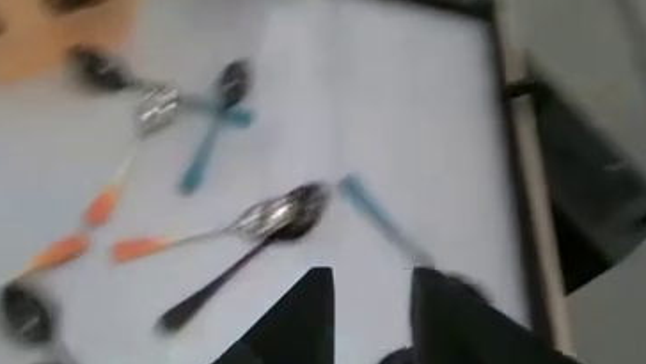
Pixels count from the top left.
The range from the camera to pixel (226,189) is 0.581 m.
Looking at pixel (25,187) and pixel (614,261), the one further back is pixel (614,261).
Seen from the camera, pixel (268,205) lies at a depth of 0.574 m.
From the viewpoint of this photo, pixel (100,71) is 0.597 m away.
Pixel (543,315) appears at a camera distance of 0.581 m.
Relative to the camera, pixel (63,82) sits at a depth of 0.601 m.
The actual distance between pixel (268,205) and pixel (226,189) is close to 0.047 m.
